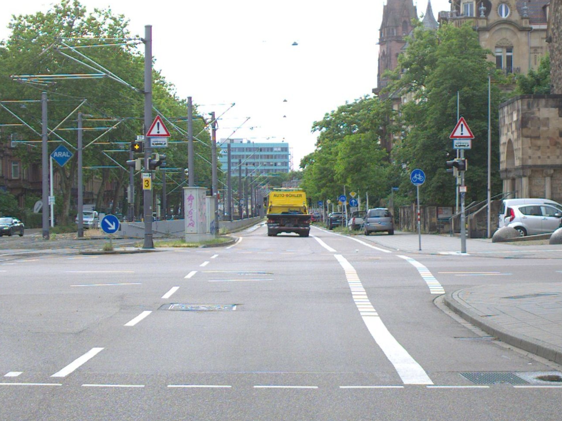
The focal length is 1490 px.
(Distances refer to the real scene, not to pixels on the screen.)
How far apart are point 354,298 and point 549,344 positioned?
9.32 m

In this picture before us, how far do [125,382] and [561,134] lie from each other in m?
61.2

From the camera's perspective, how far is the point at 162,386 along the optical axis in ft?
40.2

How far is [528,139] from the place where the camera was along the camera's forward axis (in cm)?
7378

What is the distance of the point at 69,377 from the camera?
505 inches

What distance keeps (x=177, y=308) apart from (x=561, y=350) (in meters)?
8.56

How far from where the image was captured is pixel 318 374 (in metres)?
13.4

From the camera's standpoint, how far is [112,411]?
10596 millimetres

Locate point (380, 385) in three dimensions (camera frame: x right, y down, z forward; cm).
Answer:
(83, 146, 1245)

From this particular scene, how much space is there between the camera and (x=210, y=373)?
1335 cm

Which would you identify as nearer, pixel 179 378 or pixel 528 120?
pixel 179 378

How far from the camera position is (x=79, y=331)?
17741 mm

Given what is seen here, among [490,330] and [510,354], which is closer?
[510,354]

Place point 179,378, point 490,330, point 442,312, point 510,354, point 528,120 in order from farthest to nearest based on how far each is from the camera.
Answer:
1. point 528,120
2. point 442,312
3. point 490,330
4. point 510,354
5. point 179,378

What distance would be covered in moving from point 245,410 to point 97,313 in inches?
411

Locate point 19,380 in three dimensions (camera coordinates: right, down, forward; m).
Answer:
(-2.22, 1.43, 12.66)

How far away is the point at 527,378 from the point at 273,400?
2716 millimetres

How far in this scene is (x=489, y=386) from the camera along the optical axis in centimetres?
1232

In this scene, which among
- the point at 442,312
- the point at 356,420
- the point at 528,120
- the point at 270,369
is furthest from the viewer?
the point at 528,120

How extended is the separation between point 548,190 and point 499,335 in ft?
178

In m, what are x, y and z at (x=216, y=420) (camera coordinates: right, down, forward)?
(-0.45, 1.45, 10.30)

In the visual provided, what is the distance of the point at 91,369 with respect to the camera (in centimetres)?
1368

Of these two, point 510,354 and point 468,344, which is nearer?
point 510,354
